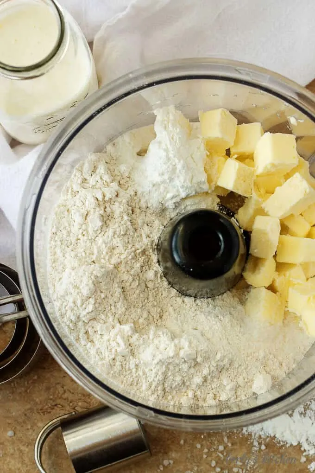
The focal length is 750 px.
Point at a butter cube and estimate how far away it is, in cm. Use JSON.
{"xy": [275, 154], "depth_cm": 41.0}
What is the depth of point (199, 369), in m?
0.40
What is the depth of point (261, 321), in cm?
41.8
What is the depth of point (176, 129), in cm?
41.3
